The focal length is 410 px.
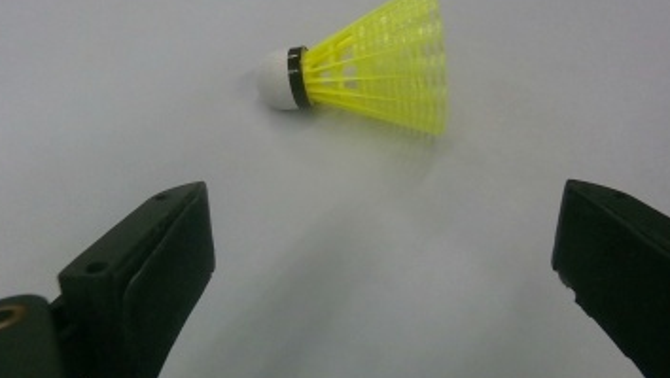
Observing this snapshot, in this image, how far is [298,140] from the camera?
0.181 m

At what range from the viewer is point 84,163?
0.164 meters

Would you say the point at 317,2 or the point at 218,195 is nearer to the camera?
the point at 218,195

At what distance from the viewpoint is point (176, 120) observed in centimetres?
17.9

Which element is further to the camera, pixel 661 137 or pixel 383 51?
pixel 661 137

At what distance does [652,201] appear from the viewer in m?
0.186

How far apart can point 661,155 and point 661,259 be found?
0.186 metres

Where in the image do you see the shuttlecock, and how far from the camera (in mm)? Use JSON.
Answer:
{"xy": [368, 57], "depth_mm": 161}

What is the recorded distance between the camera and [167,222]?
7.9cm

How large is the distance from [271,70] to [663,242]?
0.147 metres

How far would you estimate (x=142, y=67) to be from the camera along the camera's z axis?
19.2 cm

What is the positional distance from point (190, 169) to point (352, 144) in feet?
0.230

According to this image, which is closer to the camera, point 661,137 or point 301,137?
point 301,137

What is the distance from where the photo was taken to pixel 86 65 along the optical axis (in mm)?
188

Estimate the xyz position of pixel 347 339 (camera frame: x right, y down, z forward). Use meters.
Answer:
(0.004, 0.052, 0.143)

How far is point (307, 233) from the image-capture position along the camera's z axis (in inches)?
6.31

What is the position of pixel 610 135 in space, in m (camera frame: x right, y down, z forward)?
(0.140, -0.027, 0.203)

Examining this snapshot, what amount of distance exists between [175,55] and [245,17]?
4.4 cm
